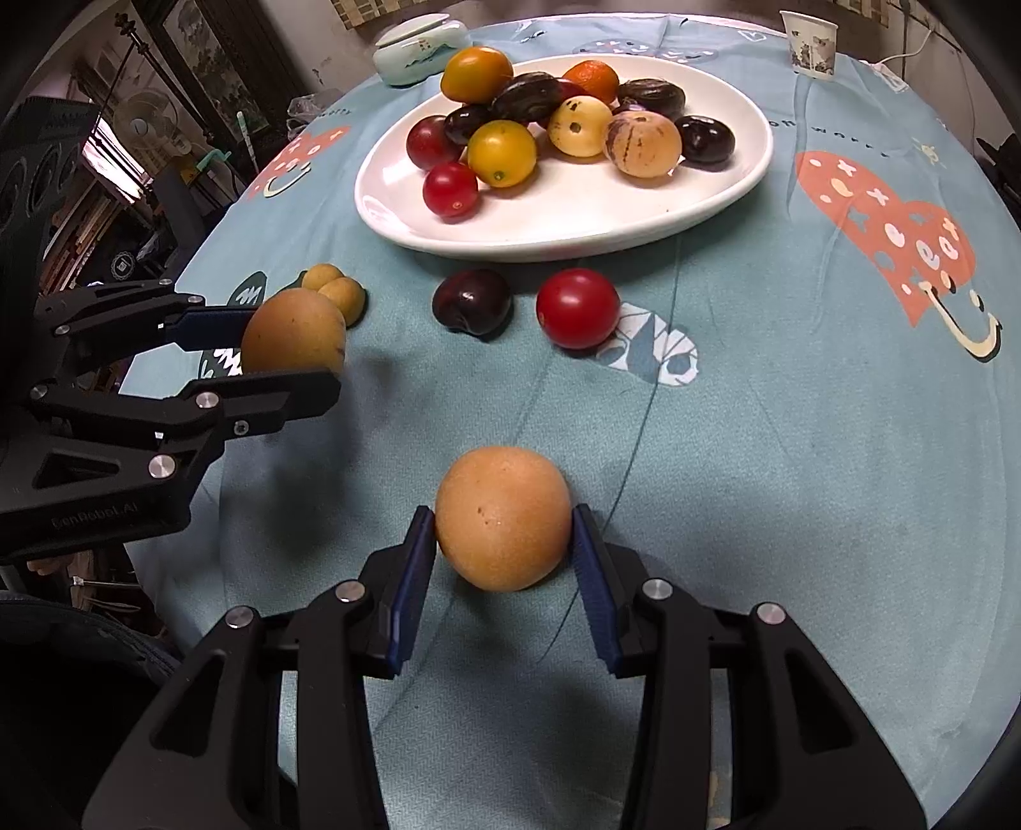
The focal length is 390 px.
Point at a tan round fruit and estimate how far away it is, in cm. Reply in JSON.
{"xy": [501, 500], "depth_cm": 10.5}
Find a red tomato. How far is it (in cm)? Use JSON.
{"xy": [575, 304], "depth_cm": 13.1}
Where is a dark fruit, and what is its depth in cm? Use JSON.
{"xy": [469, 301], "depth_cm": 15.1}
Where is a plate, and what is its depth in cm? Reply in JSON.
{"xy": [572, 209], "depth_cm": 17.4}
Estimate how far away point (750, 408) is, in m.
0.122
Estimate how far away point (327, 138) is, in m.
0.343
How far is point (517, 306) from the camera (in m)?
0.165
